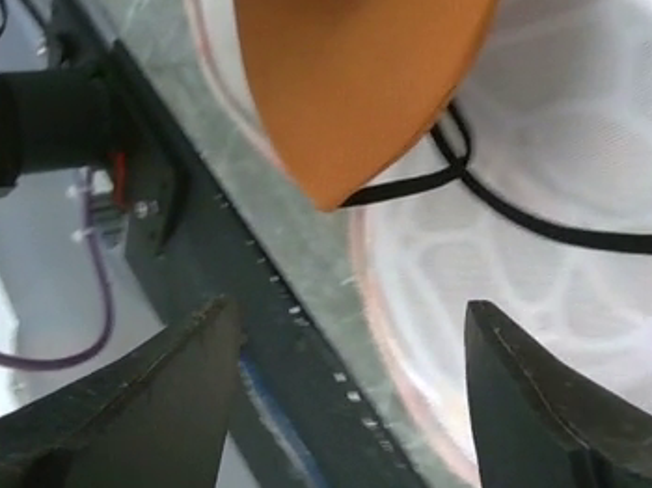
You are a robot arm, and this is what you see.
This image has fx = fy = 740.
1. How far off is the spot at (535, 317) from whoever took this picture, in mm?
221 millimeters
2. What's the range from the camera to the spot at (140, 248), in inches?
18.6 inches
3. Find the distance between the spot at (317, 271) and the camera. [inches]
13.1 inches
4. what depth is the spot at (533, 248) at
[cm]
22.0 centimeters
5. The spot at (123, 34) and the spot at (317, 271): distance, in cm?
21.9 centimeters
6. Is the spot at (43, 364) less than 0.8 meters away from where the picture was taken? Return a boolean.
true
